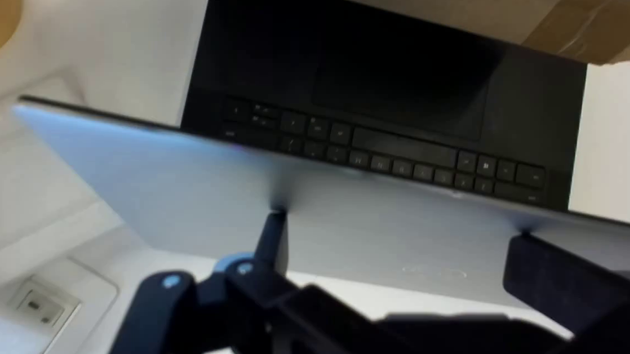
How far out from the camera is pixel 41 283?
29.1cm

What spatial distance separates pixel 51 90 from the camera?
0.302m

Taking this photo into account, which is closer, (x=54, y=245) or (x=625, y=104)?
(x=54, y=245)

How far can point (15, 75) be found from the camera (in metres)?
0.300

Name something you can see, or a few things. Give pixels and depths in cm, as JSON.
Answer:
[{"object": "laptop", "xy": [399, 150], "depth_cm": 34.3}]

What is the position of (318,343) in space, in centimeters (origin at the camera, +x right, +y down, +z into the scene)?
(0.1, 3.4, 8.2)

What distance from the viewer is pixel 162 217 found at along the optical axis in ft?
0.626

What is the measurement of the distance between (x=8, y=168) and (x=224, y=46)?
0.583ft

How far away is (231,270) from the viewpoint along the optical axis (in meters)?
0.113

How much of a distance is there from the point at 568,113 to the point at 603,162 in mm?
60

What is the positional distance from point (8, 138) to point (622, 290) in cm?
35.5

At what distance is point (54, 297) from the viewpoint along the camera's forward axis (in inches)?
11.51

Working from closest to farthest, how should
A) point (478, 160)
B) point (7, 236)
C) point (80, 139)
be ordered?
point (80, 139) → point (7, 236) → point (478, 160)

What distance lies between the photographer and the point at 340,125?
0.336 meters

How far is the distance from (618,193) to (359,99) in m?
0.264

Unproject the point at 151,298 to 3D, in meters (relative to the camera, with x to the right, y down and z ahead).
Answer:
(-0.040, 0.030, 0.100)

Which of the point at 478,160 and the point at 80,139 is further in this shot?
the point at 478,160

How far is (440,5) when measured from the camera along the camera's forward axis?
0.237 m
